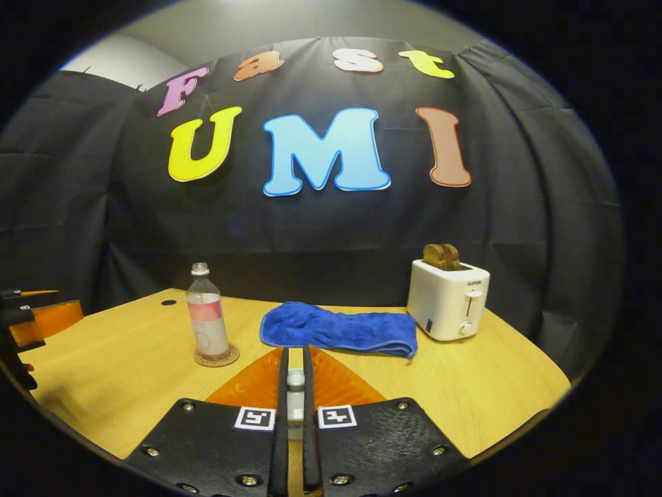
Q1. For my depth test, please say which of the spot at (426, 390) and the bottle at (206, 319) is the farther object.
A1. bottle at (206, 319)

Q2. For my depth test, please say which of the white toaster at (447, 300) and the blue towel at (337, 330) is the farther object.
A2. blue towel

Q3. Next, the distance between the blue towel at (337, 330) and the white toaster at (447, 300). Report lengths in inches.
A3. 9.1

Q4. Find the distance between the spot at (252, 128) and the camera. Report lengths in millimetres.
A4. 585

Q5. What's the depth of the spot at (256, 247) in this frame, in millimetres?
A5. 619

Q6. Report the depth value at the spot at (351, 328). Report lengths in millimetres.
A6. 426

